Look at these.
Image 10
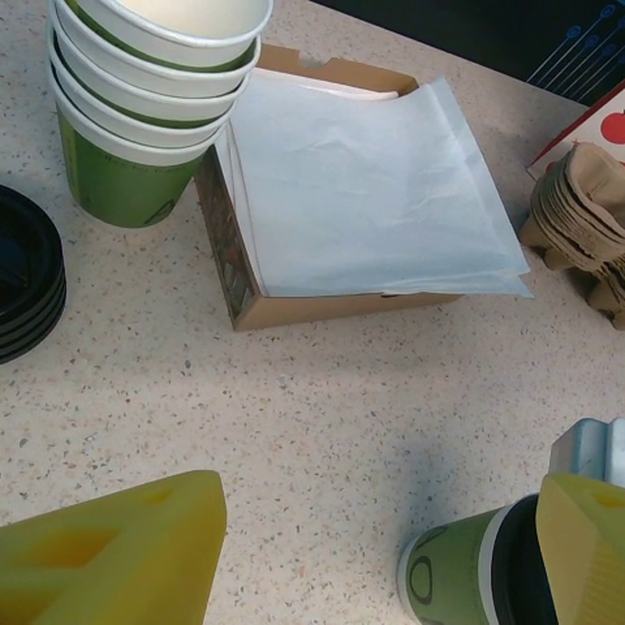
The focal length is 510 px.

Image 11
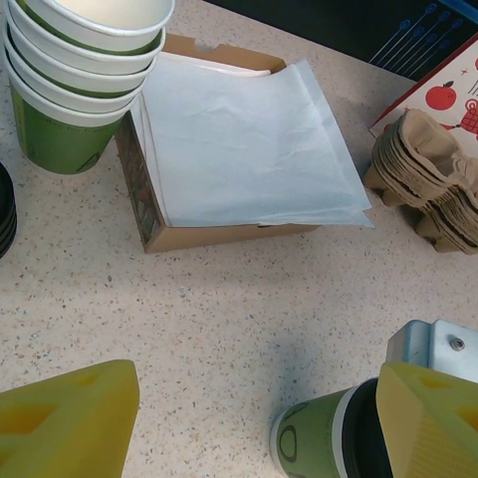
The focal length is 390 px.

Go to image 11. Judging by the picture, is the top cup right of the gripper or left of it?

Left.

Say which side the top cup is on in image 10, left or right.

Left.

